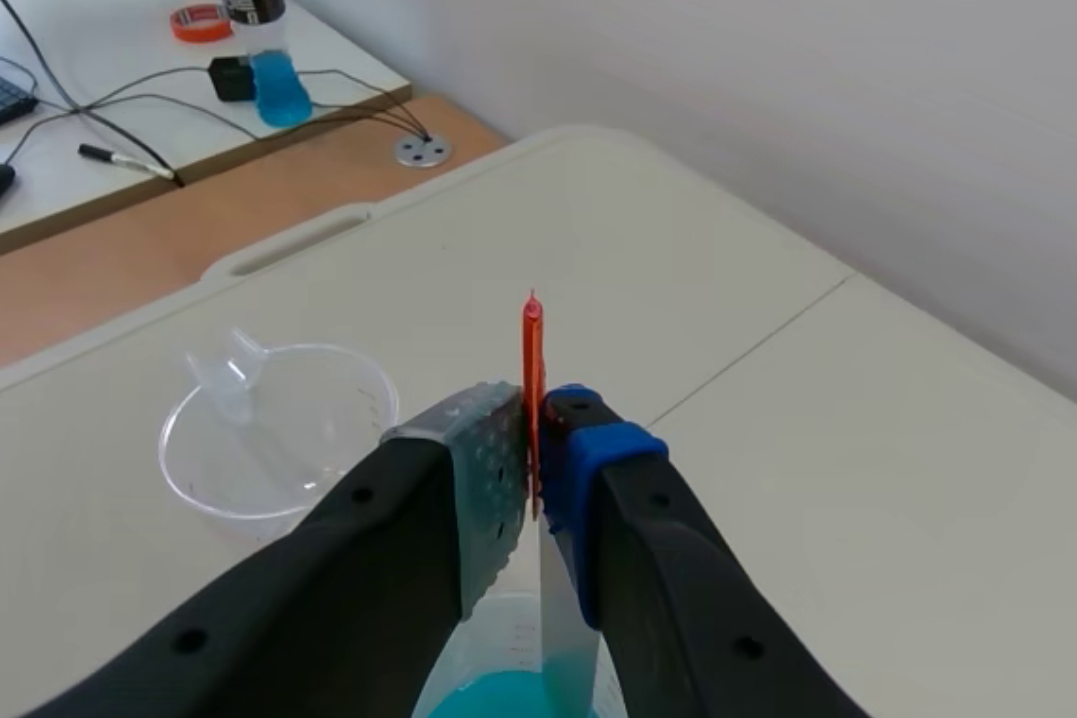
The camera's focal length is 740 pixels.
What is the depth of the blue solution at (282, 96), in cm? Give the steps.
Actual span ≈ 8.9 cm
Edge pixels: (275, 52), (287, 124)
Span in pixels = √((287 − 275)² + (124 − 52)²) = 73 px
Depth = focal length × actual span ÷ span in pixels = 740 × 8.9 ÷ 73 = 90.2 cm
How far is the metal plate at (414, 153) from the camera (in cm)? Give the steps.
Actual span ≈ 7.1 cm
Edge pixels: (395, 150), (450, 150)
Span in pixels = 450 − 395 = 55 px
Depth = focal length × actual span ÷ span in pixels = 740 × 7.1 ÷ 55 = 95.5 cm
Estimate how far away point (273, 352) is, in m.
0.33
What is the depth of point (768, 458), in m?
0.41
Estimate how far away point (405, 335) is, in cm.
45.5
